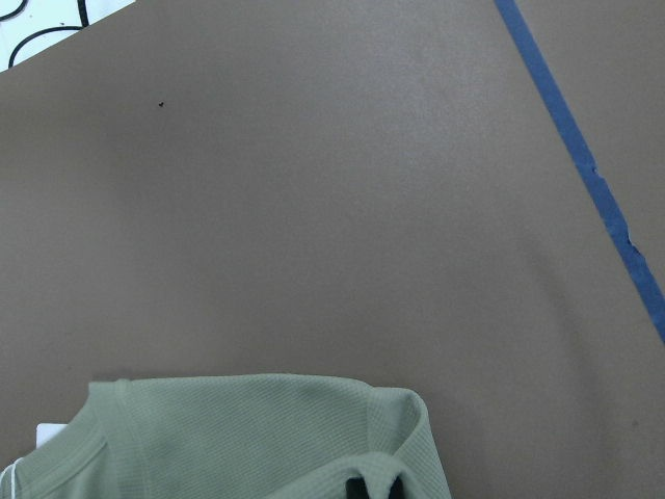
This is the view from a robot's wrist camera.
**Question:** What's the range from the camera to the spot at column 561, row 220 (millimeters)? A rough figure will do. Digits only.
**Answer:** 258

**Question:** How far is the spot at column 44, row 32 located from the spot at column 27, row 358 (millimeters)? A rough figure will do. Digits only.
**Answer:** 291

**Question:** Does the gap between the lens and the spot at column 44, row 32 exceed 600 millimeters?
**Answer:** nope

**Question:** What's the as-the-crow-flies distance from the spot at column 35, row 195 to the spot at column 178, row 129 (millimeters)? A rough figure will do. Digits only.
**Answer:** 109

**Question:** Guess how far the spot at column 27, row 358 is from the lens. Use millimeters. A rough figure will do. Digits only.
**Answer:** 305

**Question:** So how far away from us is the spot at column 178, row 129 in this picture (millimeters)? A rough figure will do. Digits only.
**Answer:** 309

